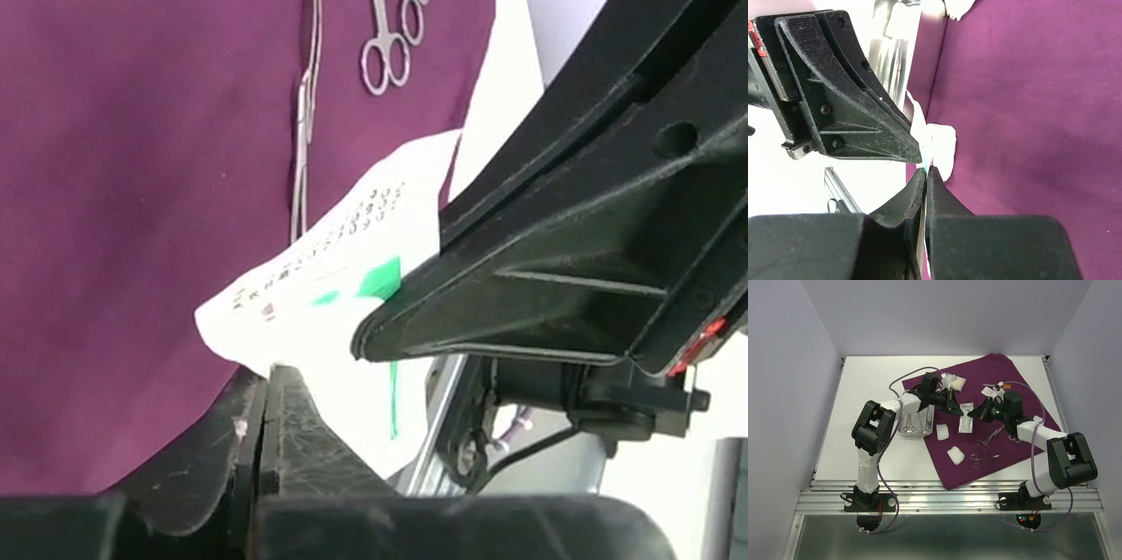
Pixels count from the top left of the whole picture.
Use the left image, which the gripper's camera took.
TCP lateral offset to the packet near (326,266): Right: 1.2 centimetres
